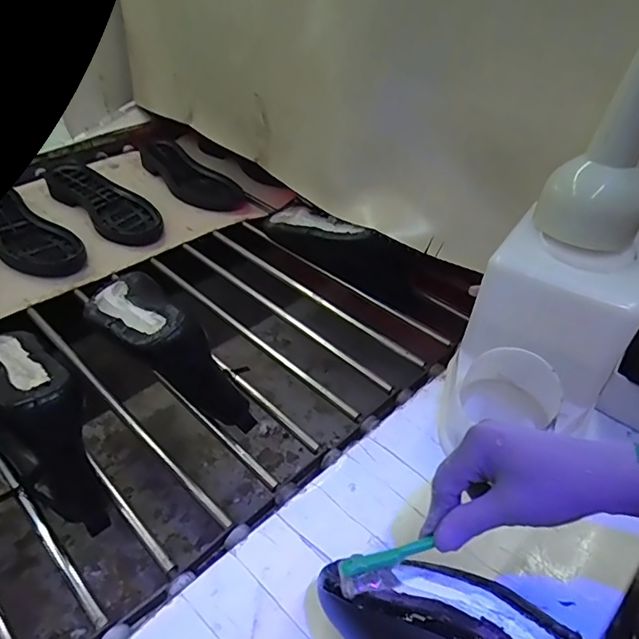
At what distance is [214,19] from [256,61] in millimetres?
98

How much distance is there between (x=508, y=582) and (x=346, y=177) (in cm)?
48.4

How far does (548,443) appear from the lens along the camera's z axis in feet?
1.036

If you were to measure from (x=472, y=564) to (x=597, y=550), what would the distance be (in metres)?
0.101

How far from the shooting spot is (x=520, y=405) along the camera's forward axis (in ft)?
1.550

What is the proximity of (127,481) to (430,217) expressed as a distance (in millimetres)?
519

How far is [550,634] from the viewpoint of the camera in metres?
0.274

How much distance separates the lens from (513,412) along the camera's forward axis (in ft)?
1.529

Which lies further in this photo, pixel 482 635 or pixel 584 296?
pixel 584 296

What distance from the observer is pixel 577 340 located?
1.448 ft

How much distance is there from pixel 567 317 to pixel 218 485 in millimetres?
465

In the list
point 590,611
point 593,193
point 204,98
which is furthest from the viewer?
point 204,98

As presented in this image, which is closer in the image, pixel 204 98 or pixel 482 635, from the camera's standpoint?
pixel 482 635

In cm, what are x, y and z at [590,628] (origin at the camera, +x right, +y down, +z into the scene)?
(20.1, 23.0, 36.9)

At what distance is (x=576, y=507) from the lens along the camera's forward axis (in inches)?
11.82

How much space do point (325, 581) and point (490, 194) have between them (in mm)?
456

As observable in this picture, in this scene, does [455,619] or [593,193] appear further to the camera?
[593,193]

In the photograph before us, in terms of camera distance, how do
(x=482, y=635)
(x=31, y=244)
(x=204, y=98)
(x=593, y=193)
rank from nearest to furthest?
(x=482, y=635)
(x=593, y=193)
(x=31, y=244)
(x=204, y=98)

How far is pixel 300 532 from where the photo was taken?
0.412m

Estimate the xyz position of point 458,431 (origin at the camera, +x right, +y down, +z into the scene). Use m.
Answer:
(0.125, 0.101, 0.446)

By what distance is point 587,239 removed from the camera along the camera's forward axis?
18.42 inches

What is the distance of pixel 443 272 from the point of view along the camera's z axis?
61.9cm

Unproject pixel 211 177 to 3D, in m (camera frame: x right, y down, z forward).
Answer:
(-0.200, -0.262, 0.915)
